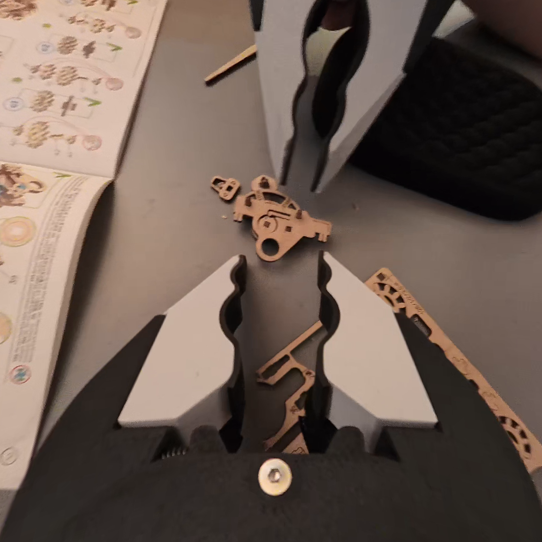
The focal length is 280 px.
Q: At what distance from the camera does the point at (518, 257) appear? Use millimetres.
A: Estimated at 183 millimetres.
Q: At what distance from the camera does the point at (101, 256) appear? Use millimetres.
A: Estimated at 153 millimetres.
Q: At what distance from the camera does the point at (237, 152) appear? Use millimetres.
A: Estimated at 183 millimetres.
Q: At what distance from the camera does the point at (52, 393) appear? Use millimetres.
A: Estimated at 131 millimetres.
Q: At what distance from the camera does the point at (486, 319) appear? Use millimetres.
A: Estimated at 167 millimetres.
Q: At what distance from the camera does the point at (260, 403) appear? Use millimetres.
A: Estimated at 139 millimetres.
